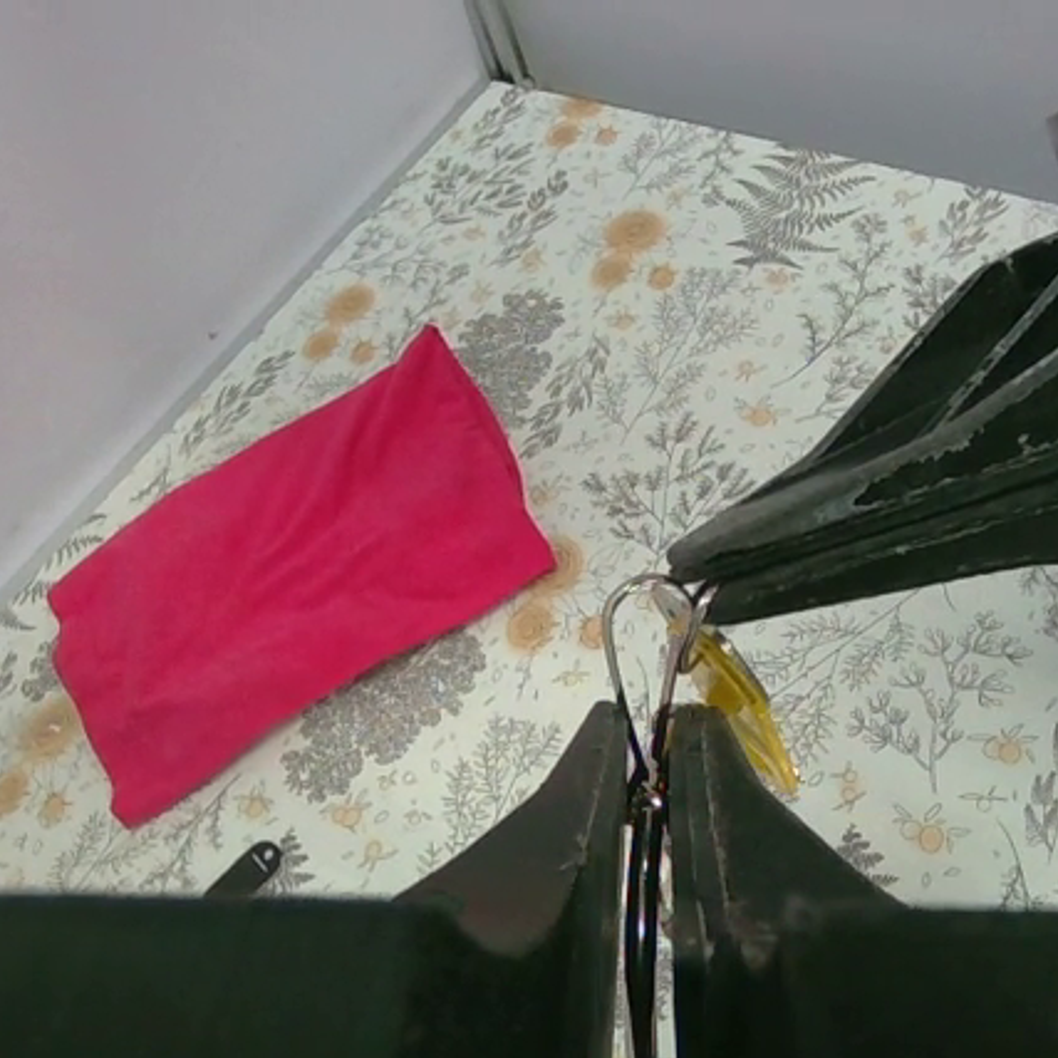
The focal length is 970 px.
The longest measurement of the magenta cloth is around 0.30 meters.
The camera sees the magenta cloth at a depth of 0.59 meters.
